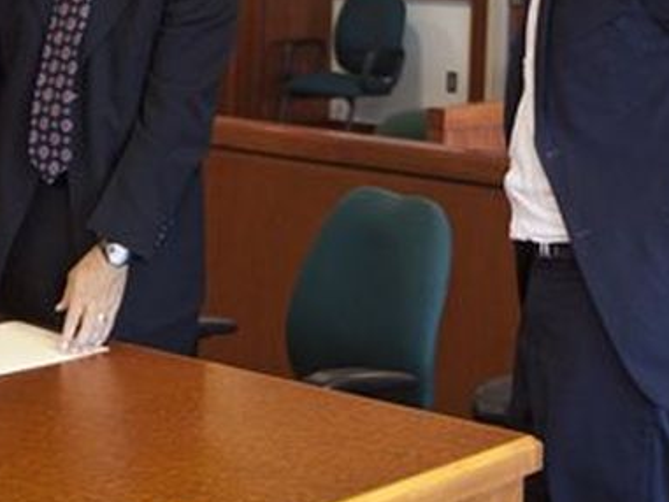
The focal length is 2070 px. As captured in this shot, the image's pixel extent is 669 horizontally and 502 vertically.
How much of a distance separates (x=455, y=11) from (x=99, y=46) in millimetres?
6970

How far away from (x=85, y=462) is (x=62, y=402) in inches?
11.1

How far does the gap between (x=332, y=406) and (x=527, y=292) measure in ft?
1.07

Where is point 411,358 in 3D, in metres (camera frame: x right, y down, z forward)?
(0.13, 0.18, 3.43)

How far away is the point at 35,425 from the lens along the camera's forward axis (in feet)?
8.16

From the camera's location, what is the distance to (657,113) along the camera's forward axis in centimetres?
255

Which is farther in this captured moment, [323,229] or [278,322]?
[278,322]

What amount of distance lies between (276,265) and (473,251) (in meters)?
0.61

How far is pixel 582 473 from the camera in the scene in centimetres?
269

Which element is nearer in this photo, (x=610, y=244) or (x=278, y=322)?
(x=610, y=244)

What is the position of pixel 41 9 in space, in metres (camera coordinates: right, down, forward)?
(-0.44, -0.36, 3.14)

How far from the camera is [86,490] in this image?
2.22 meters

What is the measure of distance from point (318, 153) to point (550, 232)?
6.98 ft

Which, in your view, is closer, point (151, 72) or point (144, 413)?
point (144, 413)

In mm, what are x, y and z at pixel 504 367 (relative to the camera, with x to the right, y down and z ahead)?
(365, 251, 4439)

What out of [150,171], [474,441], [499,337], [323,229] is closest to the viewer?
[474,441]

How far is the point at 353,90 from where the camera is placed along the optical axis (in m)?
9.65

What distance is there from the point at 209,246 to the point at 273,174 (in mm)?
279

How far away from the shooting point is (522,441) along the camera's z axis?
242cm

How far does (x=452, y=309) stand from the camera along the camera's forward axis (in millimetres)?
4515

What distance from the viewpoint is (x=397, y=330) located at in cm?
346

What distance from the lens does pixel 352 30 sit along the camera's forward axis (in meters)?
10.0

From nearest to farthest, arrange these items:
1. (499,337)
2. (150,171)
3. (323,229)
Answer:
(150,171), (323,229), (499,337)
